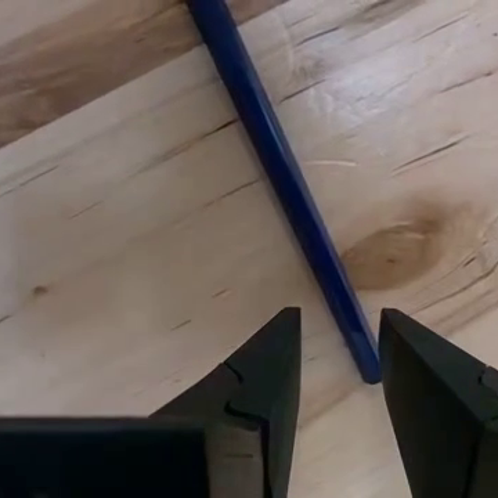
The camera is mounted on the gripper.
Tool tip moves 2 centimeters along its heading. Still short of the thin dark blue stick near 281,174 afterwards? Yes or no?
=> no
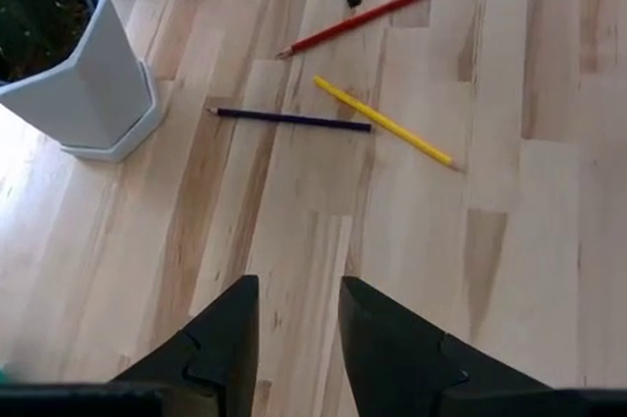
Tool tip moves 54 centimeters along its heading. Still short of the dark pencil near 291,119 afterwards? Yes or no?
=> no
